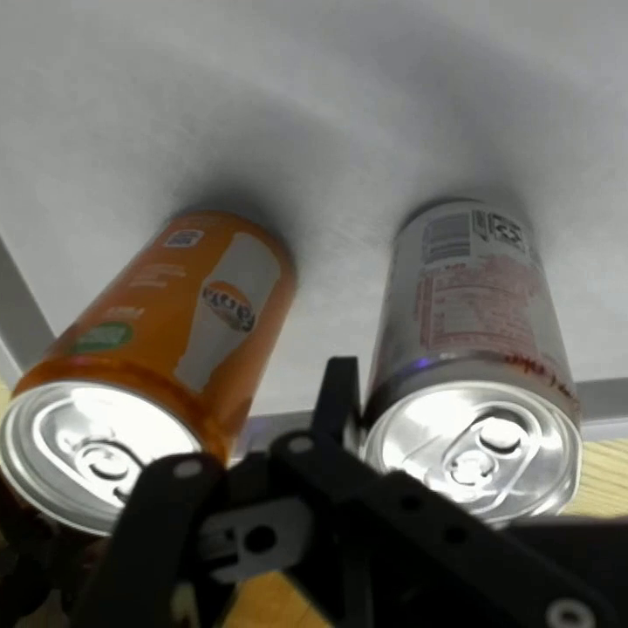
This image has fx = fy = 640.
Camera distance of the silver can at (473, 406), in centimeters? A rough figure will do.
It's roughly 15 cm from the lens.
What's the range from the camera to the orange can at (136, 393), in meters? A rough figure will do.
It's 0.15 m away.
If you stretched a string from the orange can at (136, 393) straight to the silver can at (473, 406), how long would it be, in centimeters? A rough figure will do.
It comes to 8 cm.
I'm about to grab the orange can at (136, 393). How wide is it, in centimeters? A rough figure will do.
I'd estimate 5 cm.
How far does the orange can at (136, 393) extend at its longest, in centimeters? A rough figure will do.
I'd say 11 cm.
